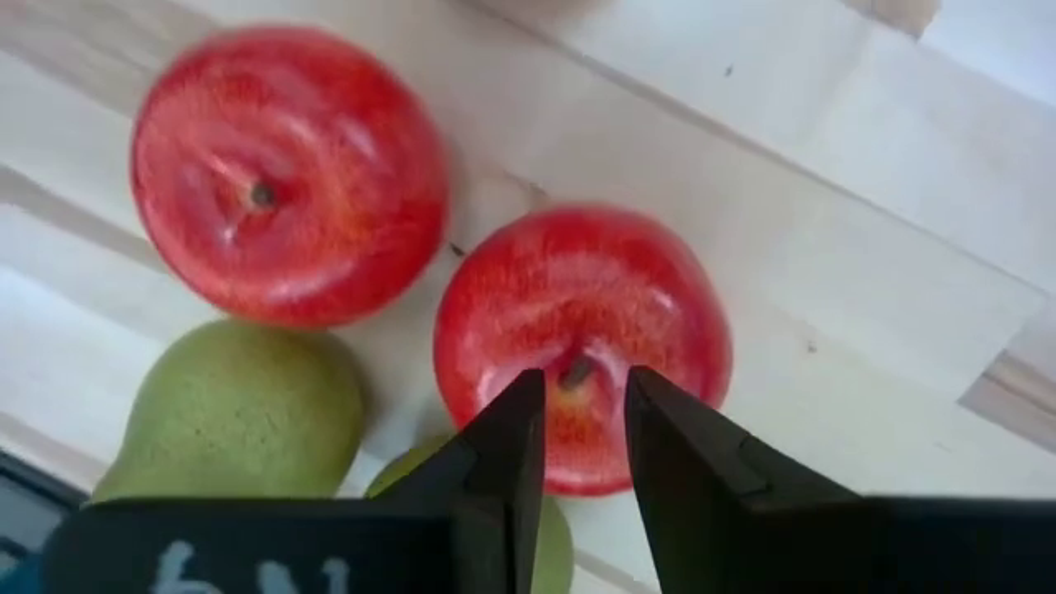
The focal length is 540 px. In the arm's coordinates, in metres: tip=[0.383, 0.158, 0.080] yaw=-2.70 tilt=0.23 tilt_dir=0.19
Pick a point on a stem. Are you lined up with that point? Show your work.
Stem: pixel (581, 368)
Where the gripper would land: (597, 356)
Offset right in the picture ~ -0.004 m
Offset up in the picture ~ -0.003 m
Picture right, in the arm's axes = (cos(yaw), sin(yaw)) = (cos(-2.70), sin(-2.70)) = (-0.904, -0.427)
Picture up, in the arm's axes = (-sin(yaw), cos(yaw)) = (0.427, -0.904)
Move = offset right * picture right + offset up * picture up = -0.004 * (-0.904, -0.427) + (-0.003) * (0.427, -0.904) = (0.002, 0.004) m
New position = tip + move = (0.383, 0.158) + (0.002, 0.004) = (0.385, 0.162) m
Distance to move = sqrt(0.002**2 + 0.004**2) = 0.004 m
Lined up (within 0.02 m)? 0.004 < 0.02, so yes
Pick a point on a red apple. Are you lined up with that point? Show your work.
Red apple: pixel (291, 172)
Where the gripper would land: (597, 356)
Offset right in the picture ~ -0.073 m
Offset up in the picture ~ 0.042 m
Picture right, in the arm's axes = (cos(yaw), sin(yaw)) = (cos(-2.70), sin(-2.70)) = (-0.904, -0.427)
Picture up, in the arm's axes = (-sin(yaw), cos(yaw)) = (0.427, -0.904)
Move = offset right * picture right + offset up * picture up = -0.073 * (-0.904, -0.427) + 0.042 * (0.427, -0.904) = (0.084, -0.007) m
New position = tip + move = (0.383, 0.158) + (0.084, -0.007) = (0.467, 0.151) m
Distance to move = sqrt(0.084**2 + (-0.007)**2) = 0.084 m
Lined up (within 0.02 m)? 0.084 >= 0.02, so no
